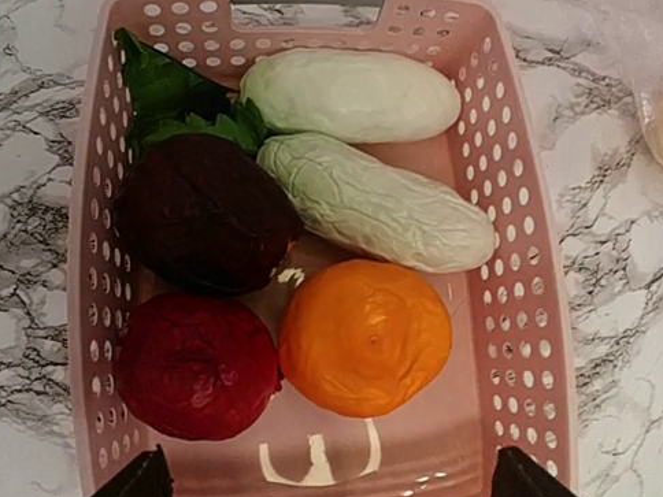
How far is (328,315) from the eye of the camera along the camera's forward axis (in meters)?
0.20

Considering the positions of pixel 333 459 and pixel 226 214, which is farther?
pixel 333 459

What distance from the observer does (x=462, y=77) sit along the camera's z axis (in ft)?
0.86

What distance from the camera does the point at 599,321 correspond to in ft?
0.93

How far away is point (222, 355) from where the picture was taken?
0.17 meters

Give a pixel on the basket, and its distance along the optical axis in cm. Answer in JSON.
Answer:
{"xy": [522, 352], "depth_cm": 21.5}

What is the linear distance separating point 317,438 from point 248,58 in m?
0.22

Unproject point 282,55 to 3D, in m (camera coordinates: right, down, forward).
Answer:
(-0.026, -0.105, 0.235)

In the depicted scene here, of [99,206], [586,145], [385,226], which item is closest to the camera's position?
[99,206]

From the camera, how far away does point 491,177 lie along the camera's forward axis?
240 millimetres

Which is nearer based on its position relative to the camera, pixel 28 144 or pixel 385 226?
pixel 385 226

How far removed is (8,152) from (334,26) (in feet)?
0.72

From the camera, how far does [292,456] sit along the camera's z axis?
0.23 m

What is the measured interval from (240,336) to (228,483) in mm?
101

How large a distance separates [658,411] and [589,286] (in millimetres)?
121

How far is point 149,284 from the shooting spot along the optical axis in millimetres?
237

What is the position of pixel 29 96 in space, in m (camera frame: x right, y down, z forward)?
(-0.202, -0.101, 0.252)

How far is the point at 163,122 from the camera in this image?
0.23m
